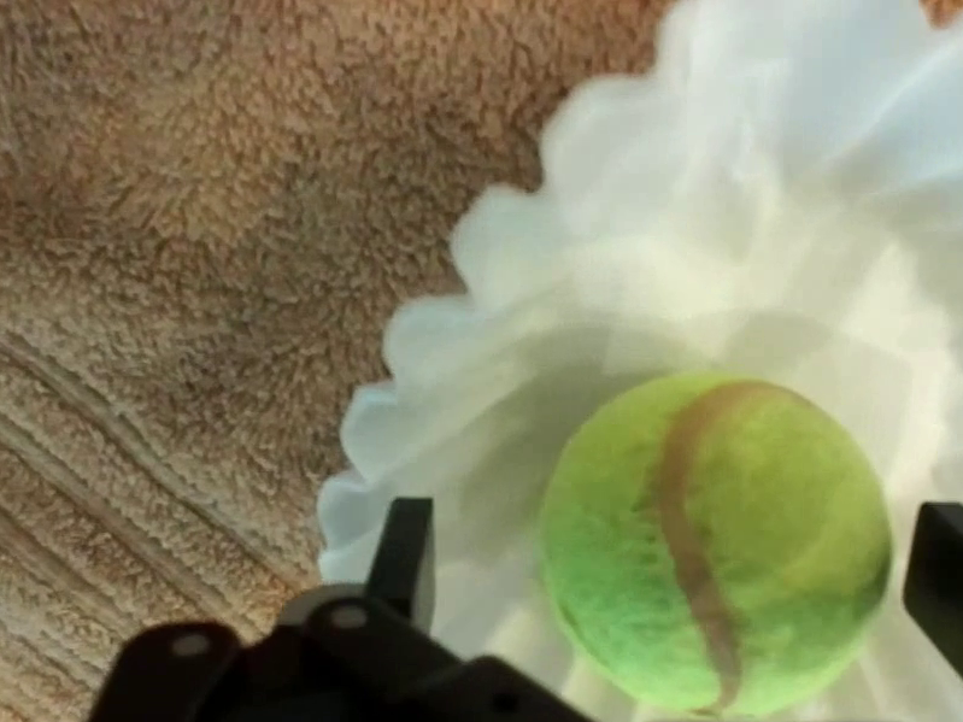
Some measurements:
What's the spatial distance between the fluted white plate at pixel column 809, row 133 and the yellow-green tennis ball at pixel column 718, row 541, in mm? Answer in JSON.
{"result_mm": 66}

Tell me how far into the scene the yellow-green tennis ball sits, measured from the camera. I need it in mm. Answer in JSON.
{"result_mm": 144}

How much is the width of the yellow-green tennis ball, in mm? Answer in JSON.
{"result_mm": 60}

